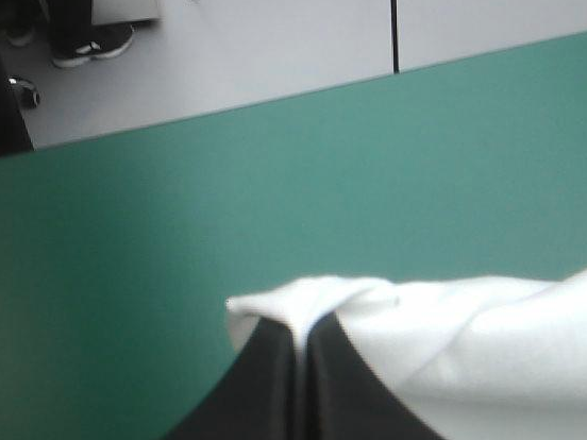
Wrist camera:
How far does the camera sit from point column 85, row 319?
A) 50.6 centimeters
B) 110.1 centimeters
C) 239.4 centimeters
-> A
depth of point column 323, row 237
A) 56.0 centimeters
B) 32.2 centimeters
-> A
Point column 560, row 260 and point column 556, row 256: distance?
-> 0.6 centimeters.
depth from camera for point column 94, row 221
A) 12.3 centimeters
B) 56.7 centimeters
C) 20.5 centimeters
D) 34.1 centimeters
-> B
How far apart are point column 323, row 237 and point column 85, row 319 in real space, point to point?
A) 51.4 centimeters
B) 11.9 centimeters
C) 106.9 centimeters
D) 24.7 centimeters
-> D
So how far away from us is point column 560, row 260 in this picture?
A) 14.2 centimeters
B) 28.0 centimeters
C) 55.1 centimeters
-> C
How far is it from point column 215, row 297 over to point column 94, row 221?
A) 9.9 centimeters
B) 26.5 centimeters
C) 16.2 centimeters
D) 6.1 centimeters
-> C
